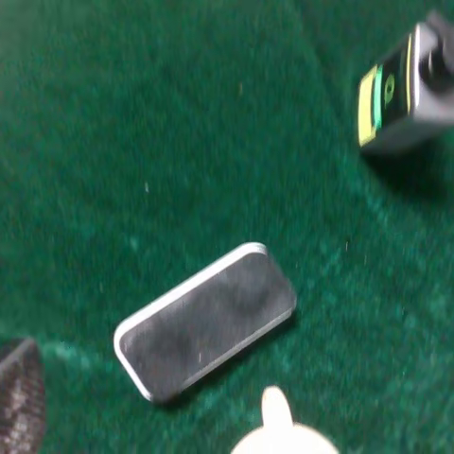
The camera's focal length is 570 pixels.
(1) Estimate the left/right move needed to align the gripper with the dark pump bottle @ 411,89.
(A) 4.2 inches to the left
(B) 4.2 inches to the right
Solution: (B)
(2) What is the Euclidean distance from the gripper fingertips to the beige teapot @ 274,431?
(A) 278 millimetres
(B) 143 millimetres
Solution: (A)
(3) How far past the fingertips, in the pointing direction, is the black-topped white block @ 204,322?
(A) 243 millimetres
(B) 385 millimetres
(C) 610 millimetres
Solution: (A)
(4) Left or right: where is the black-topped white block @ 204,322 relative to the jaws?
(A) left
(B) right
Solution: (A)
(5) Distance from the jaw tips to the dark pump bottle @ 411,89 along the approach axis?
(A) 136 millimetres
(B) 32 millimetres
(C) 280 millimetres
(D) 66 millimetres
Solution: (C)
